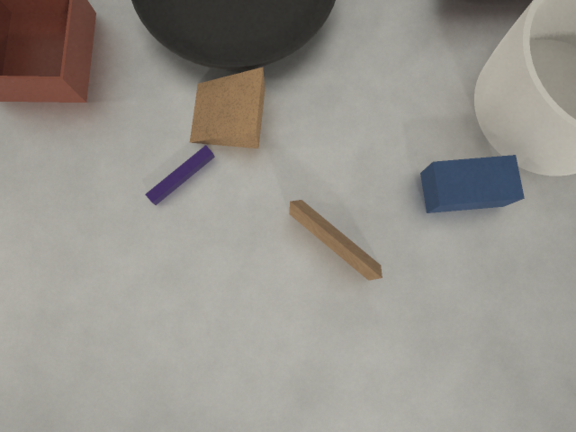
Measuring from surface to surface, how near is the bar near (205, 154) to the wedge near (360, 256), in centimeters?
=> Approx. 8 cm.
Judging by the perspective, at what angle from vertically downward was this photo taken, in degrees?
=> Approx. 11 degrees.
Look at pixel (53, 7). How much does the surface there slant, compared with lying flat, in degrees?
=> Approx. 90 degrees.
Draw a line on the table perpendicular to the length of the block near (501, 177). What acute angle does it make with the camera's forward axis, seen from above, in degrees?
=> Approx. 5 degrees.
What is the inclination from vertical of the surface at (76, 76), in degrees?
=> Approx. 0 degrees.
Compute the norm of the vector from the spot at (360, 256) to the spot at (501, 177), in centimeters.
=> Approx. 13 cm.
